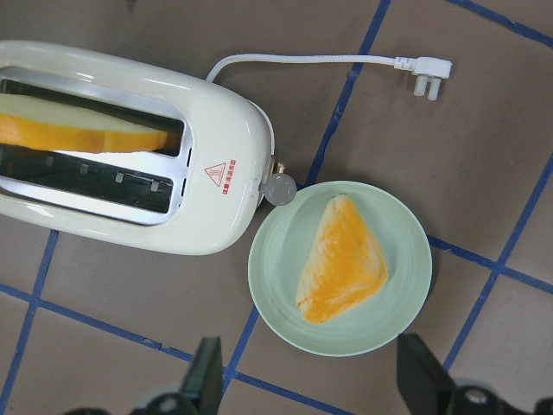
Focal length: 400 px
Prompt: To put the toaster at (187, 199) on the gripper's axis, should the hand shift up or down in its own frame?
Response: up

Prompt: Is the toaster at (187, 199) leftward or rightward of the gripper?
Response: left

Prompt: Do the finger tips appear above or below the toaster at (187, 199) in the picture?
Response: below

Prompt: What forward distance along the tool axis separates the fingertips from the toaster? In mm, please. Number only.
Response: 134

